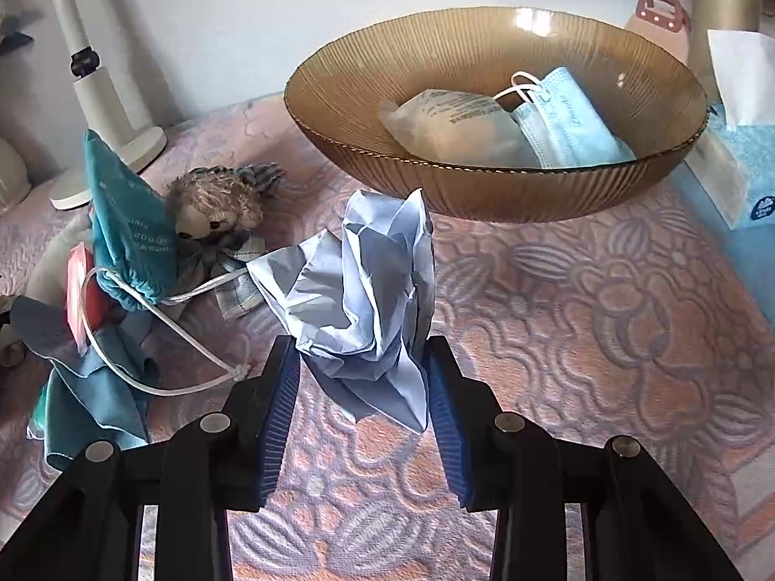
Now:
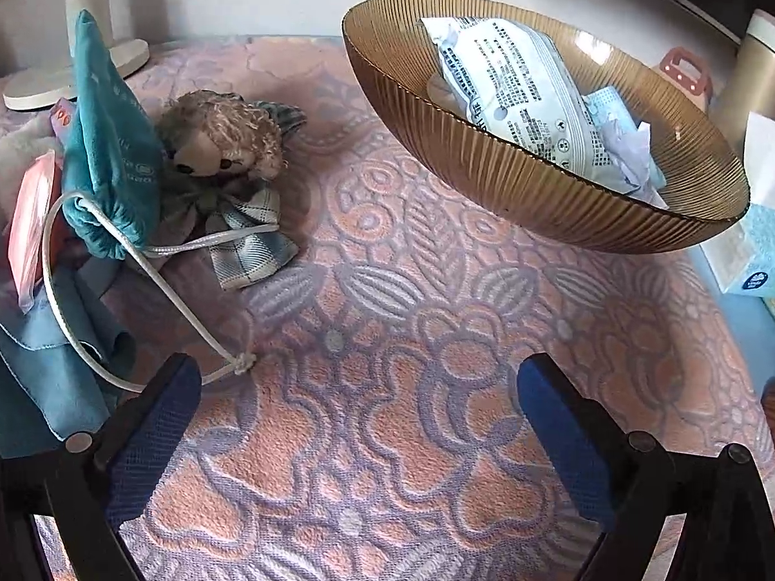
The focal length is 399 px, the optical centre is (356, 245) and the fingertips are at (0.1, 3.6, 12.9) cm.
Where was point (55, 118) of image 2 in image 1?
[91, 214]
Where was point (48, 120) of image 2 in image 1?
[87, 215]
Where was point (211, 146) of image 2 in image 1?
[198, 215]
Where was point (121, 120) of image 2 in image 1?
[138, 207]
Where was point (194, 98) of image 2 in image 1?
[182, 180]
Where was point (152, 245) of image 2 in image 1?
[168, 296]
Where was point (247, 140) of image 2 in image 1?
[225, 203]
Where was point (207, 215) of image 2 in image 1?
[211, 266]
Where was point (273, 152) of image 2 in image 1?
[248, 208]
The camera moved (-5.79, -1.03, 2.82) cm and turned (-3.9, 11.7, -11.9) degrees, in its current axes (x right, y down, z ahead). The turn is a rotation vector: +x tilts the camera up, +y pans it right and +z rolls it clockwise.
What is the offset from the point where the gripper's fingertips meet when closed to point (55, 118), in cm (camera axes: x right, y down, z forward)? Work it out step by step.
Same point in image 1: (91, 214)
Lens distortion: too large to triangulate
Depth by eye ~ 17.3 cm
Right of the camera ~ -17.4 cm
Down from the camera ~ -7.3 cm
From the fingertips = (right, down, depth) - fingertips = (-17.4, -7.3, 17.3) - (0.1, 3.6, 12.9) = (-17.5, -10.9, 4.4) cm
Is that point where the fingertips would close? no
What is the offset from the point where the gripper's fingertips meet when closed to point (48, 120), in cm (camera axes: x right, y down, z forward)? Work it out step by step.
Same point in image 1: (87, 215)
Lens distortion: too large to triangulate
Depth by eye ~ 17.6 cm
Right of the camera ~ -18.3 cm
Down from the camera ~ -7.5 cm
From the fingertips = (right, down, depth) - fingertips = (-18.3, -7.5, 17.6) - (0.1, 3.6, 12.9) = (-18.4, -11.1, 4.7) cm
Is that point where the fingertips would close? no
